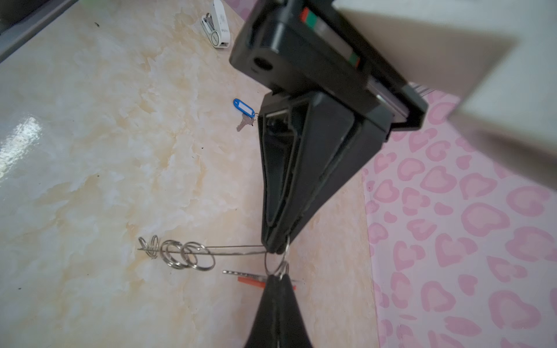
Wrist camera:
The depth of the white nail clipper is 37 cm.
